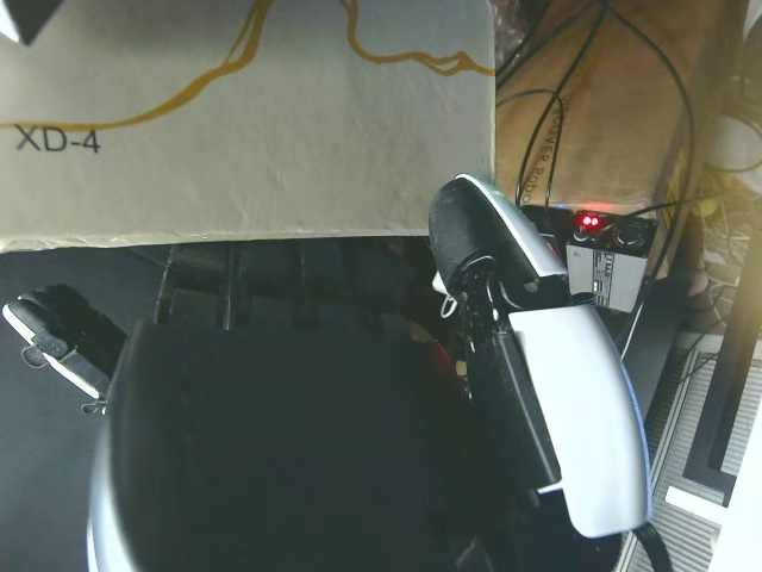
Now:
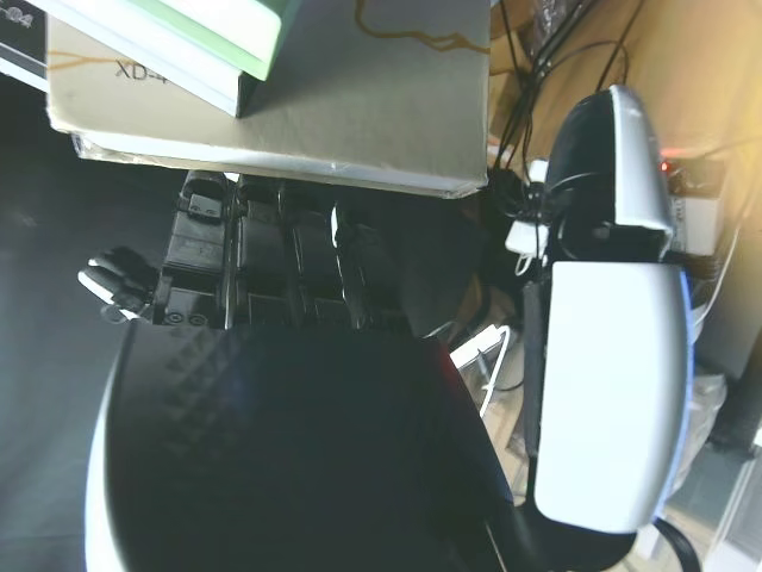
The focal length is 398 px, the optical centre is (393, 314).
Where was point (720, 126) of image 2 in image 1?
[650, 186]
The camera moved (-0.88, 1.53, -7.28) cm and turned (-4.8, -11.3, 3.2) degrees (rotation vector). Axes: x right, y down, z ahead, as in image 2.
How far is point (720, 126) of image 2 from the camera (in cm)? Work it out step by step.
Match in image 1: (650, 186)
Lens distortion: too large to triangulate
Estimated depth ≈ 45.7 cm
